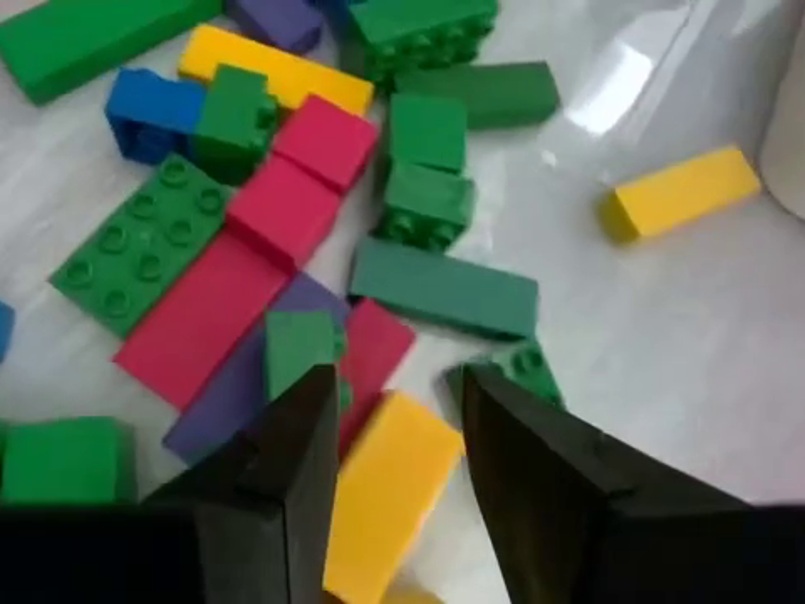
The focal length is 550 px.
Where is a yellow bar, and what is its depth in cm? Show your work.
Pixel: (301, 78)
Edge pixels: (186, 47), (369, 103)
Size in pixels = sqrt((369 - 186)^2 + (103 - 47)^2) = 191 px
Real size: about 7.7 cm
Depth = focal length * real size / size in pixels = 550 * 7.7 / 191 = 22.2 cm
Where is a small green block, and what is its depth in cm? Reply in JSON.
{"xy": [69, 455], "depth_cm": 15.6}
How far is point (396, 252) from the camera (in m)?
0.208
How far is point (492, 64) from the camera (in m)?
0.243
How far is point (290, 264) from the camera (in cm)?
19.0
